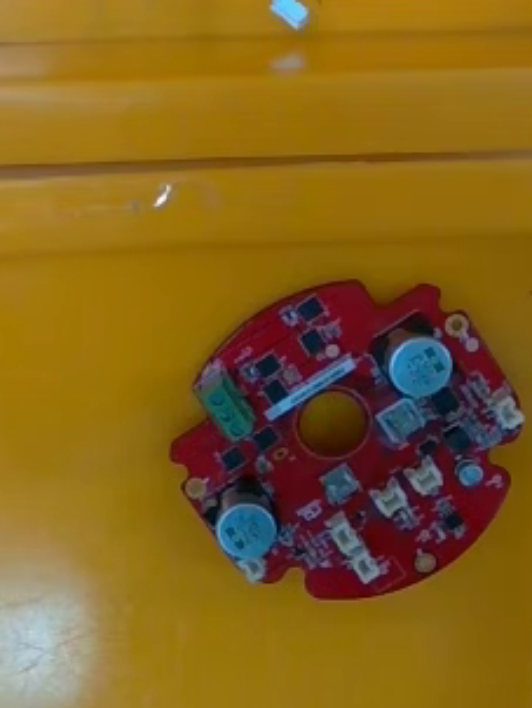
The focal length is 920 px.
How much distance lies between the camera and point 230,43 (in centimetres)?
22.7

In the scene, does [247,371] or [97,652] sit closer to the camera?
[247,371]

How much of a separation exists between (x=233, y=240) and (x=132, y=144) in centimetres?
2.7

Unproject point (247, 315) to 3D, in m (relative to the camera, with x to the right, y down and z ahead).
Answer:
(-0.006, -0.010, 0.254)

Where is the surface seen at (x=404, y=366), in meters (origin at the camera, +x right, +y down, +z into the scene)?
(0.034, 0.003, 0.241)

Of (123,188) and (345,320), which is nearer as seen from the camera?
(123,188)

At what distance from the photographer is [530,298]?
0.266 metres

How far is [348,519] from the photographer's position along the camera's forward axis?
26.6cm

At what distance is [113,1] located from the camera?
0.719ft

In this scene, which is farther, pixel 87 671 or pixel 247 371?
pixel 87 671

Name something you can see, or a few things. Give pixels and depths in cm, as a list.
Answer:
- round red circuit board (340, 439): 26.8 cm

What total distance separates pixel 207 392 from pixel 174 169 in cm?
8.8

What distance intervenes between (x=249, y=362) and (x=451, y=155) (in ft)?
0.301

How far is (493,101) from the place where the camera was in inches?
7.01

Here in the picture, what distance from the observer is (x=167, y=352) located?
0.253 meters

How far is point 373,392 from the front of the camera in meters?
0.258

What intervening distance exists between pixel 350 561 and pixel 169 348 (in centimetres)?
7.9

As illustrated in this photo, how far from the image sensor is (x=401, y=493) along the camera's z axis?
260 mm
